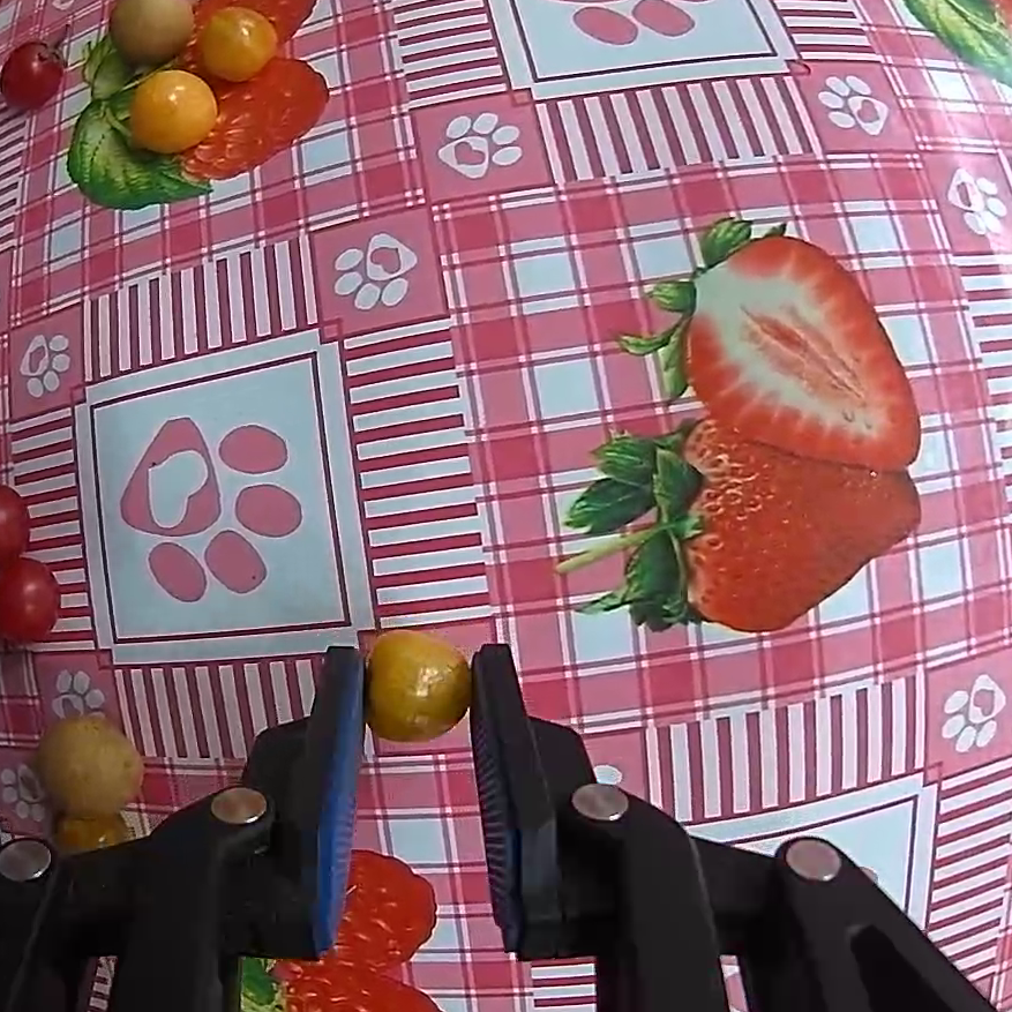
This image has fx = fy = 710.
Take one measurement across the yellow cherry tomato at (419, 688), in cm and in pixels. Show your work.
True size ≈ 2.0 cm
Edges: (419, 630), (419, 744)
Size in the image = 744 − 630 = 114 px
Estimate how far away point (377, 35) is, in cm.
16.2
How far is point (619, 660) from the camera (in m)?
0.142
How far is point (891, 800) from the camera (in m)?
0.124
